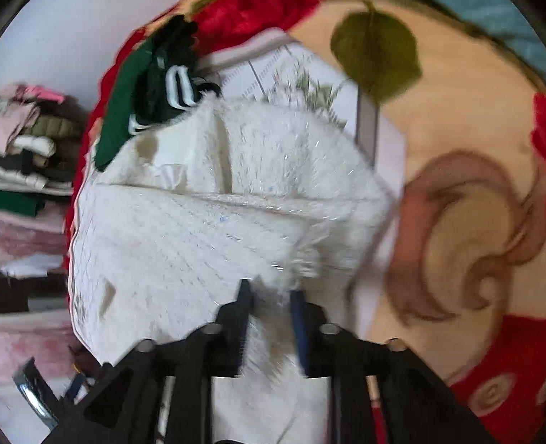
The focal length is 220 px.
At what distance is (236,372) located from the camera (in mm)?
60

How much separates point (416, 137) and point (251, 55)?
0.891ft

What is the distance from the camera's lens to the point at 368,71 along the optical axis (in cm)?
13.9

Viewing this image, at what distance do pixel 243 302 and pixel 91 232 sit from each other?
18.57 inches

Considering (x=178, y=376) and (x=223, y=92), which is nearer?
(x=178, y=376)

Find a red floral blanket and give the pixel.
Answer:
(468,209)

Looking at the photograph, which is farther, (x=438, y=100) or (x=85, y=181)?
(x=85, y=181)

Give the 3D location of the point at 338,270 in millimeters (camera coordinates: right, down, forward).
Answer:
(39, 29, 126)

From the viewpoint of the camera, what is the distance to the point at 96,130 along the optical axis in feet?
1.561

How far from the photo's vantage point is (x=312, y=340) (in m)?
0.069

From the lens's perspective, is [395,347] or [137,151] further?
[137,151]

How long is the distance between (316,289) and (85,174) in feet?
2.279

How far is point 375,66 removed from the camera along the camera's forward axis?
13.4cm

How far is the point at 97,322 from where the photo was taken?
0.302 metres

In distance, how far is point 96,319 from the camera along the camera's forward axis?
0.305 metres

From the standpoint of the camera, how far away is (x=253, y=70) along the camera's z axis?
0.251 meters

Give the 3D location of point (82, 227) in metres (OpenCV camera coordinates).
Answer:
(-0.495, 0.010, 0.414)

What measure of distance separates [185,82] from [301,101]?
15.8cm
